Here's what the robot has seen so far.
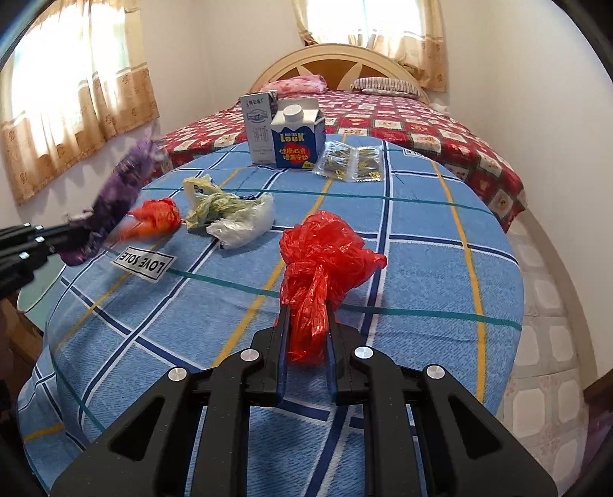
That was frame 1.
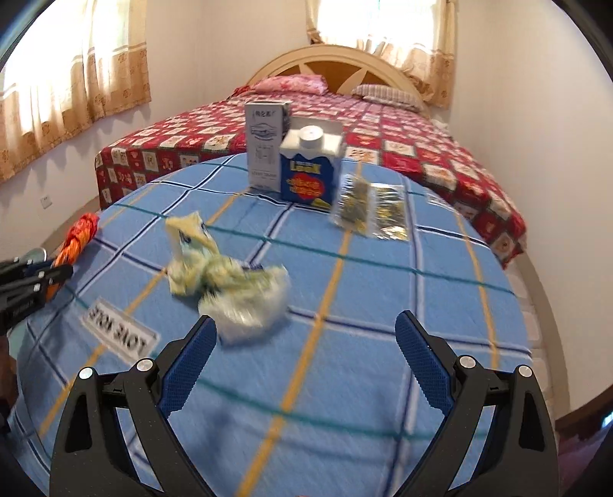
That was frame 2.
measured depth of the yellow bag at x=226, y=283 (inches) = 7
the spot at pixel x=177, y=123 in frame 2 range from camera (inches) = 33
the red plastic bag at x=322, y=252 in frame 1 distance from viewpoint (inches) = 5
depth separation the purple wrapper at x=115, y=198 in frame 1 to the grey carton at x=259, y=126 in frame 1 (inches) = 8
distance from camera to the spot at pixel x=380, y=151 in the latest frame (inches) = 20
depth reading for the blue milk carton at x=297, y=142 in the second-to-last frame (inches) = 13
